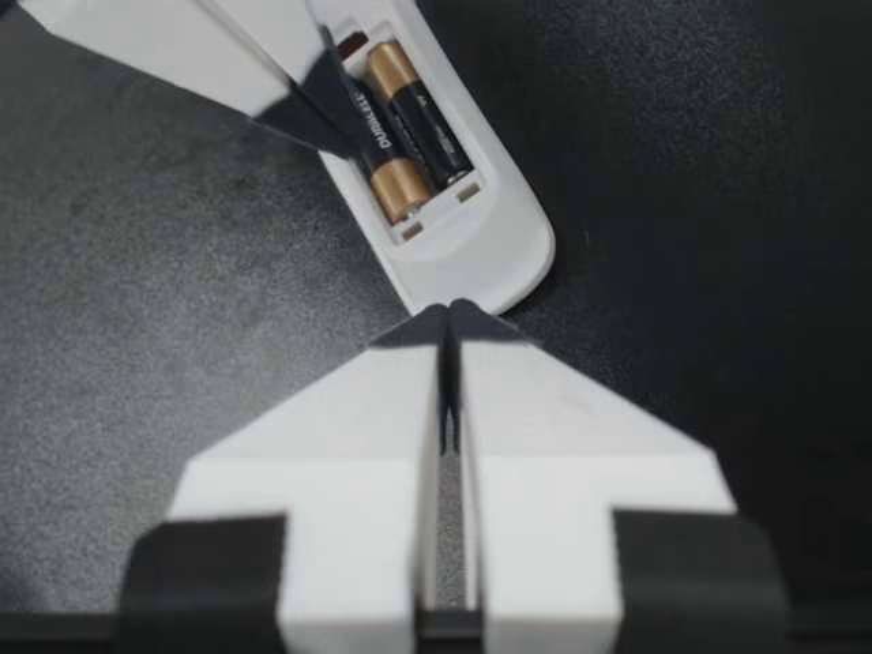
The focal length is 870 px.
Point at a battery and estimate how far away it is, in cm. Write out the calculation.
Pixel: (398, 82)
Edge pixels: (402, 122), (434, 102)
Apparent size = √((434 - 402)² + (122 - 102)²) = 38 px
Physical size ≈ 1.1 cm
Distance = focal length · physical size / apparent size = 870 · 1.1 / 38 = 25.2 cm
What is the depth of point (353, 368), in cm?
9.5
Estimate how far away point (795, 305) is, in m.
0.236
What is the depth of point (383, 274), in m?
0.280
